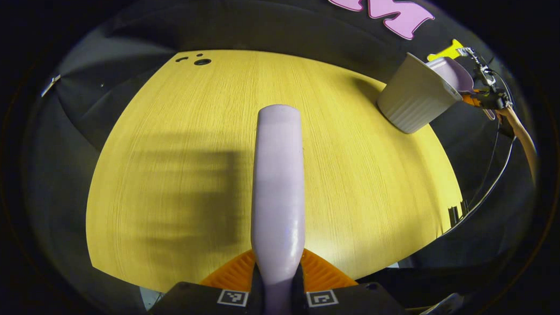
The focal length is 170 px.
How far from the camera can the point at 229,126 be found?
28.2 centimetres

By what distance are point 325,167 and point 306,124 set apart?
10.8 cm

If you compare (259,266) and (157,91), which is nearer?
(259,266)

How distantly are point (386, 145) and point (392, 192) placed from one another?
136mm

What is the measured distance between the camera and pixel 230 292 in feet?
0.190

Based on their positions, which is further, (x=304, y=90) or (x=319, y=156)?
(x=304, y=90)

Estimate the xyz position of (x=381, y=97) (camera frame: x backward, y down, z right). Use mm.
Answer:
(-443, -220, 318)

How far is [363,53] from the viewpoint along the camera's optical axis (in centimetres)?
47.8

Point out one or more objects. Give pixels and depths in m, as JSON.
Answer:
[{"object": "pale lilac broom", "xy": [278, 189], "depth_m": 0.107}]

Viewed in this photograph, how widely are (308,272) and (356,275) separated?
18.6 cm

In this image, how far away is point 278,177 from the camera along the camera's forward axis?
0.111 m

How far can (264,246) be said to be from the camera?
0.092 meters

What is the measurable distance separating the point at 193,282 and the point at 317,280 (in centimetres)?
17.2

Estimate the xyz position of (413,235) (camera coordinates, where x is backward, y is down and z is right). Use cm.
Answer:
(-24.5, 18.0, 29.1)

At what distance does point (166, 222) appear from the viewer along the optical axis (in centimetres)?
17.6

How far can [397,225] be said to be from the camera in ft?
0.823

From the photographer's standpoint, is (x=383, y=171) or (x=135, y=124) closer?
(x=135, y=124)

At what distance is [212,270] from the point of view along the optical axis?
15.7cm
